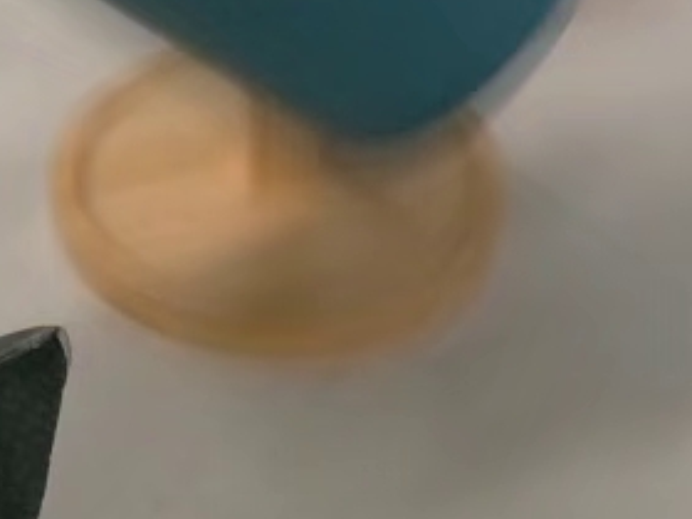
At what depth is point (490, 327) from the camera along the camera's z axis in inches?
9.24

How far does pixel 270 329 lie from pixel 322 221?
1.44 inches

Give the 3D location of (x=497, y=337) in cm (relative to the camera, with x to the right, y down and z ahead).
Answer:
(3.6, 1.8, 23.3)

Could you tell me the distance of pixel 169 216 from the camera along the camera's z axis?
0.250 meters

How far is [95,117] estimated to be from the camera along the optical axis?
281mm

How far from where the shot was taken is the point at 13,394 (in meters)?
0.085

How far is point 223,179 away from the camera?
0.851 feet

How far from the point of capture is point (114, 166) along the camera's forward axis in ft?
0.866

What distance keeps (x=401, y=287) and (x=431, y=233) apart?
21 millimetres

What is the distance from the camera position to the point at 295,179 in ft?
0.851

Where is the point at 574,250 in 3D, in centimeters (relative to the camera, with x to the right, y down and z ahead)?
(5.9, -0.2, 25.5)

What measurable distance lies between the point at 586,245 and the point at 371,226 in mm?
57

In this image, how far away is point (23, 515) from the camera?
8.6cm

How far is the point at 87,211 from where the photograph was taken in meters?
0.251

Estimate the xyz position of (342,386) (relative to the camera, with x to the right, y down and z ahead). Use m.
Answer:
(-0.001, 0.029, 0.222)
